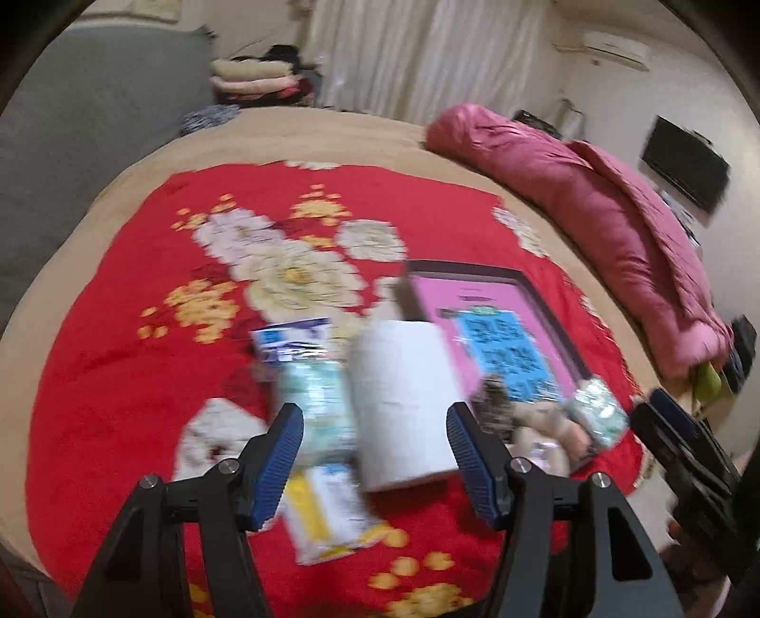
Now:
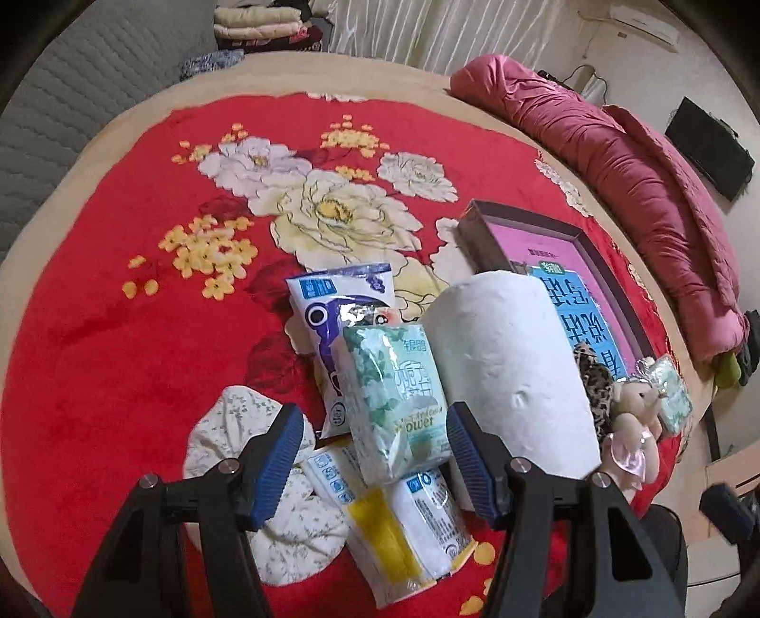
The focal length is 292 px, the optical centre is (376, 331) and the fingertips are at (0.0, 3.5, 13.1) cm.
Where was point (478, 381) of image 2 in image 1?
[369, 398]
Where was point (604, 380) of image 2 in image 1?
[502, 400]
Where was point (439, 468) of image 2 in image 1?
[351, 463]
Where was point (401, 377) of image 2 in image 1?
[316, 394]
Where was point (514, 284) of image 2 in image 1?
[400, 330]
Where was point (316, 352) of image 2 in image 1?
[272, 380]
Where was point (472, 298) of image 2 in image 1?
[369, 341]
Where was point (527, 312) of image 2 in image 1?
[409, 350]
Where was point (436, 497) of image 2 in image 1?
[348, 482]
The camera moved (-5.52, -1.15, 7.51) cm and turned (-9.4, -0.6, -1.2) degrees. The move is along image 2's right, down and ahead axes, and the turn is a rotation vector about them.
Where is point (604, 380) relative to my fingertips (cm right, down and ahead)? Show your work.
In image 1: (502, 400)
Lens distortion: too large to triangulate
Depth by eye ≈ 16.6 cm
Right of the camera ≈ 17.0 cm
Down from the camera ≈ 3.6 cm
Offset = (right, down, depth) − fingertips = (17.0, 3.6, 16.6) − (0.0, 3.5, 13.1) = (17.0, 0.1, 3.5) cm
Between the fingers? no
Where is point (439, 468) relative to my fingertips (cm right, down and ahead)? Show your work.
In image 1: (351, 463)
Lens distortion: too large to triangulate
Depth by eye ≈ 15.2 cm
Right of the camera ≈ 3.6 cm
Down from the camera ≈ 7.9 cm
Offset = (right, down, depth) − fingertips = (3.6, 7.9, 15.2) − (0.0, 3.5, 13.1) = (3.6, 4.4, 2.1) cm
Between the fingers? no
